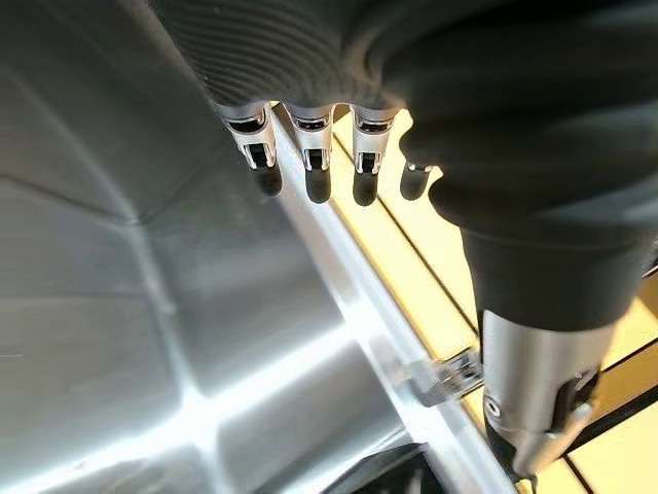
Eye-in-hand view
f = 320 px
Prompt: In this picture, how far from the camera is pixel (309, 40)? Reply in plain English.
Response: From the viewpoint of this photo, pixel (309, 40) is 6.7 centimetres away.

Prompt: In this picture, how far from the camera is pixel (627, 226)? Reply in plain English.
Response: From the viewpoint of this photo, pixel (627, 226) is 5.7 centimetres away.

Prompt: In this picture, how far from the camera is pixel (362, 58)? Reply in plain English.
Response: From the viewpoint of this photo, pixel (362, 58) is 6.1 centimetres away.

